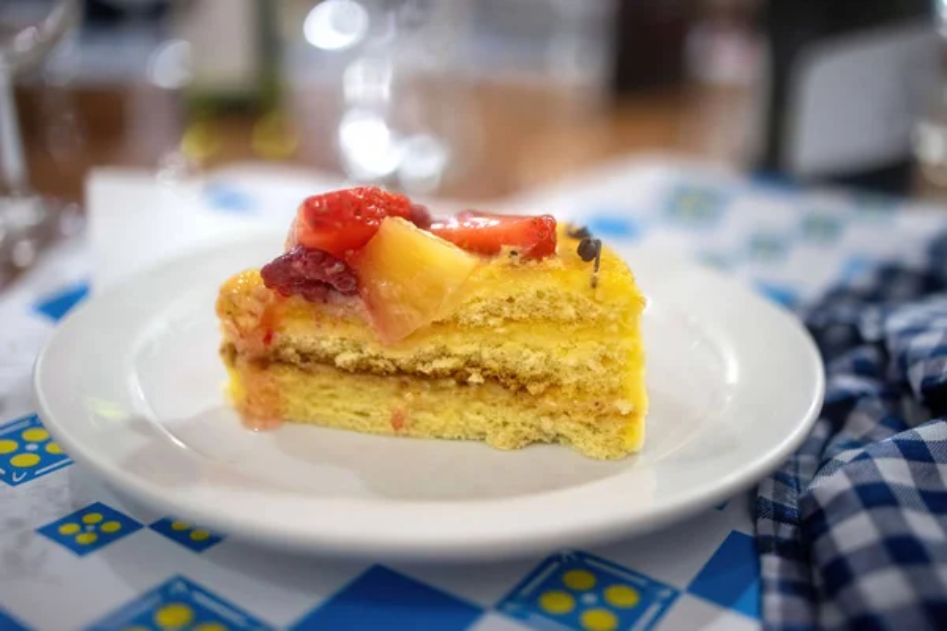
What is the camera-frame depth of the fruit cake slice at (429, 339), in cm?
33.7
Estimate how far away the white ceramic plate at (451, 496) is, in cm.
31.9
